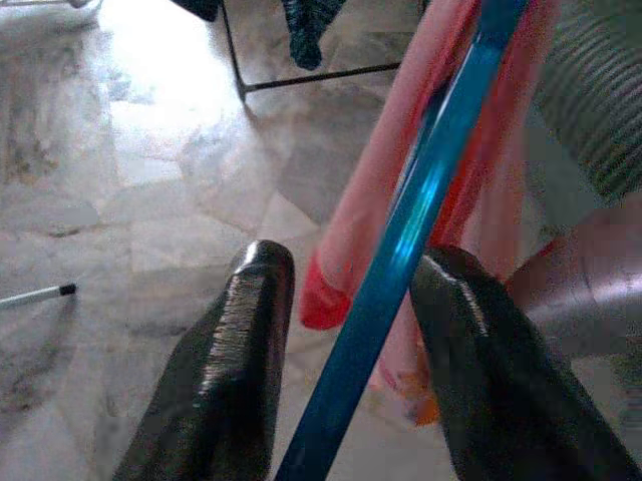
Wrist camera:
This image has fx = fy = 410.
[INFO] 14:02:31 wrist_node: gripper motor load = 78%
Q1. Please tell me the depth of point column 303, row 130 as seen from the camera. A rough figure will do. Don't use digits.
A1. one hundred eleven centimetres

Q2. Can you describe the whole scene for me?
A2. A shiny blue bar runs diagonally between two dark gripper fingers, with pink and red fabric hanging just behind it. Below is a pale grey floor with an irregular stone pattern, where a thin white stick with a dark tip lies off to the left. Thin dark metal legs and some dark fabric are at the top, and a ridged greyish surface is at the upper right.

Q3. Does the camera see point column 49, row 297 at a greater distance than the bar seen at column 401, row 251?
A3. yes

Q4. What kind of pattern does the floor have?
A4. It has an irregular patchwork of grey and whitish stone-like pieces.

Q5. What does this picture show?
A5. It shows two dark gripper fingers on either side of a shiny blue bar, with pink and red cloth hanging behind it above a stone-patterned floor.

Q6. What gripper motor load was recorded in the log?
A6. The log recorded a gripper motor load of 78%.

